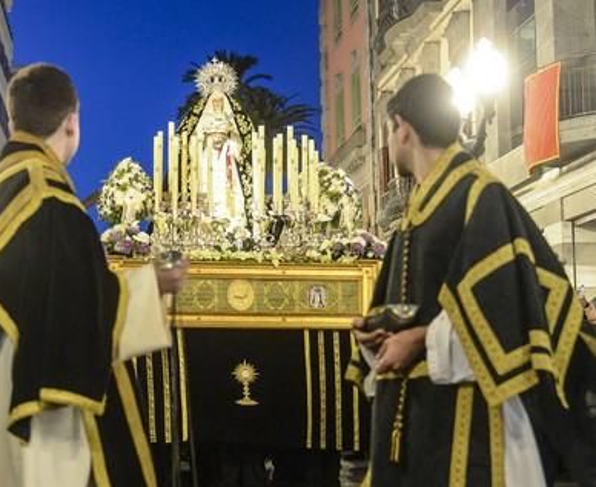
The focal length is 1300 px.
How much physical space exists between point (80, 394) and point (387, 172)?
28.5 metres

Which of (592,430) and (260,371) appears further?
(260,371)

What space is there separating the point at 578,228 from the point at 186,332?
38.3ft

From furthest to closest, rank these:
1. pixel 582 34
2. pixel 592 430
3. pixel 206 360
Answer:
1. pixel 582 34
2. pixel 206 360
3. pixel 592 430

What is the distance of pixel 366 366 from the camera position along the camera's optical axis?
4.12 meters

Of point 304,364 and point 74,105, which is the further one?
point 304,364

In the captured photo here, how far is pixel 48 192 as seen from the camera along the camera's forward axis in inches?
146

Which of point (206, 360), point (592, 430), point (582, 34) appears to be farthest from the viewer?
point (582, 34)

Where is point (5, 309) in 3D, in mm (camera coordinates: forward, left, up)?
(3581, 808, -182)

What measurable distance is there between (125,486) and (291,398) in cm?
611

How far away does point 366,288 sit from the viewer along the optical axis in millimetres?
9842

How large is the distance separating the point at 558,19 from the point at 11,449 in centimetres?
1800

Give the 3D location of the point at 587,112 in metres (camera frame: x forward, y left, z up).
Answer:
(18.56, -4.09, 1.84)

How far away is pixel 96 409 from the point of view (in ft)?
11.6

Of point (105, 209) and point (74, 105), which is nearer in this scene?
point (74, 105)

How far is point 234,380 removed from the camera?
31.7 feet

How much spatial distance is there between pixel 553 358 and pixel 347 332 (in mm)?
6450

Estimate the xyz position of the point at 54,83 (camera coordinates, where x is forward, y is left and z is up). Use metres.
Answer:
(3.89, 0.73, 0.48)

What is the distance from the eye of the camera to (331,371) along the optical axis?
32.0 ft

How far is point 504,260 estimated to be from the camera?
11.5ft

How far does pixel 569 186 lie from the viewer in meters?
20.0

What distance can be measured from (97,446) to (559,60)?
17.0 metres

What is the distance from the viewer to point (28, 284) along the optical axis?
11.8 feet
